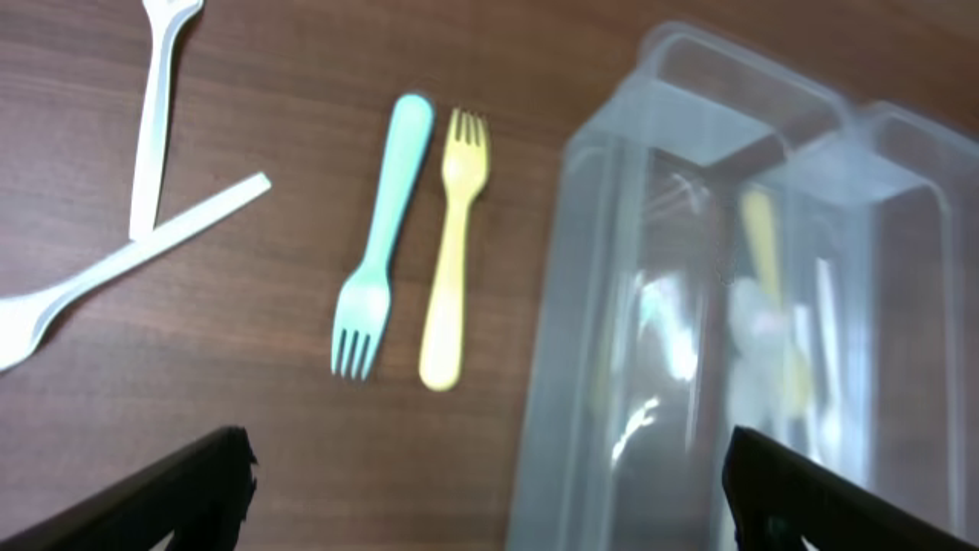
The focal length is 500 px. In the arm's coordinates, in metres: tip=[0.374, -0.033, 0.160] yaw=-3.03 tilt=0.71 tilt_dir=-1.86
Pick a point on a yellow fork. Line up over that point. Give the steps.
Yellow fork: at (467, 140)
Going straight down, the gripper lands at: (381, 399)
Gap right in the image ≈ 0.041 m
Gap up in the image ≈ 0.148 m
Image right, in the arm's axes = (cos(yaw), sin(yaw)) = (cos(-3.03), sin(-3.03)) = (-0.994, -0.111)
Image up, in the arm's axes = (-sin(yaw), cos(yaw)) = (0.111, -0.994)
Move = gap right × image right + gap up × image up = 0.041 × (-0.994, -0.111) + 0.148 × (0.111, -0.994) = (-0.024, -0.152) m
Goal = tip + move = (0.374, -0.033) + (-0.024, -0.152) = (0.350, -0.185) m
Length of the move = √((-0.024)² + (-0.152)²) = 0.154 m
Lined up before the move (within 0.02 m)? 0.154 ≥ 0.02, so no
